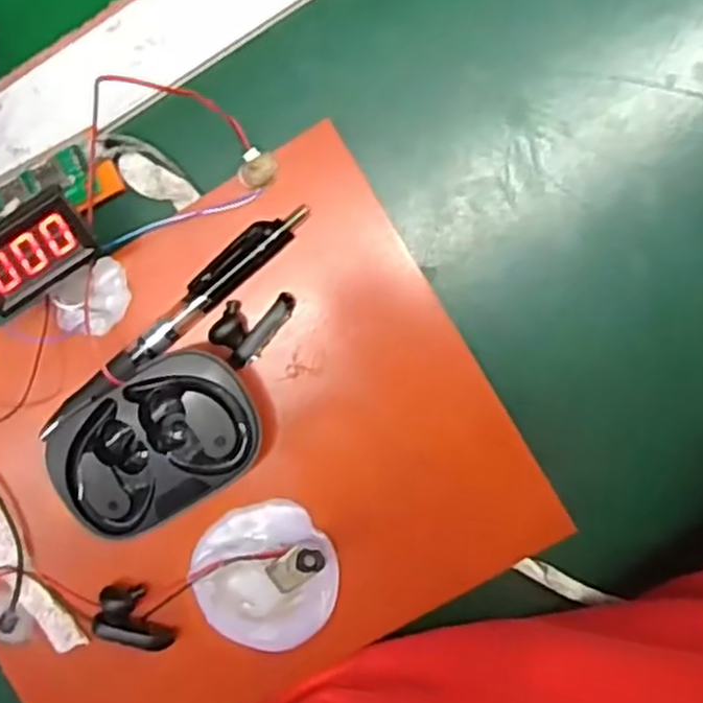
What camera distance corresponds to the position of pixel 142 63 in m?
0.349

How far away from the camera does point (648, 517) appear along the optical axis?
359 mm

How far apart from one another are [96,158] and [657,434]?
0.885 ft

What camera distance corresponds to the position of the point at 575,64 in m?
0.354

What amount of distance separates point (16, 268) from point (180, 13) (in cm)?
13.9

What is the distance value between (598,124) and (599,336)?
3.55 inches

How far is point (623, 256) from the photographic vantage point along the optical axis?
14.23 inches

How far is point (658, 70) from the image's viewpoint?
348 millimetres

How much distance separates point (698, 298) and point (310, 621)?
21.5 centimetres

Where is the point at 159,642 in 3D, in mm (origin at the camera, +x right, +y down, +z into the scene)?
(-83, 125, 337)

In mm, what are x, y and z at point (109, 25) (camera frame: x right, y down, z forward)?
(-108, -144, 349)

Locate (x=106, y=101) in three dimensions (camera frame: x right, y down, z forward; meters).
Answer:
(-0.110, -0.111, 0.351)

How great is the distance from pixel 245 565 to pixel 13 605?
10.7 centimetres

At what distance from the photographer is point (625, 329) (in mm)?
364

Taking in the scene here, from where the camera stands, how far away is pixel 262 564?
0.334 meters

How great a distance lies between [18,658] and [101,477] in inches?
3.99

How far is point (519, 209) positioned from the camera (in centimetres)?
35.9

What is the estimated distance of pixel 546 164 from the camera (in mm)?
356
